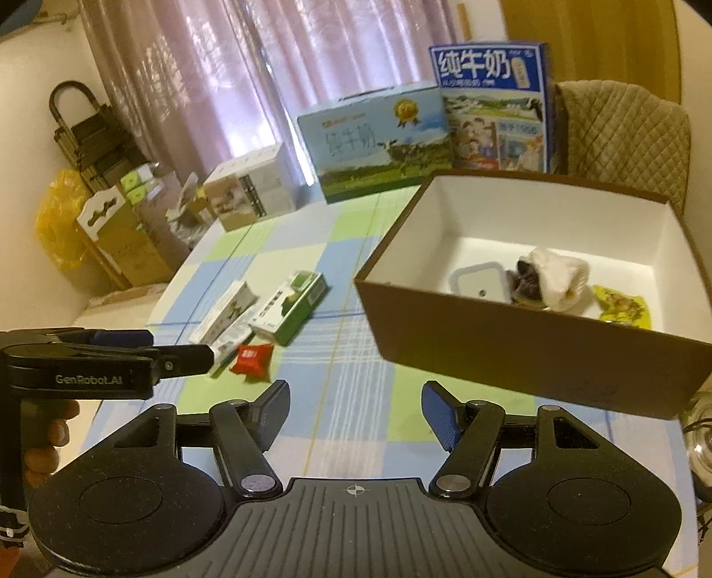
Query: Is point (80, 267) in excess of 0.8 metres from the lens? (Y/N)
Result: Y
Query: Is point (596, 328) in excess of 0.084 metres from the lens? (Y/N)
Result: Y
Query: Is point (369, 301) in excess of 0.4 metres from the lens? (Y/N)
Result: N
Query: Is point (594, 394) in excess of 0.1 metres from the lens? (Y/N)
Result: Y
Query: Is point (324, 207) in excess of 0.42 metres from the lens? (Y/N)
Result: Y
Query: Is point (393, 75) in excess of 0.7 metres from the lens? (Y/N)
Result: Y
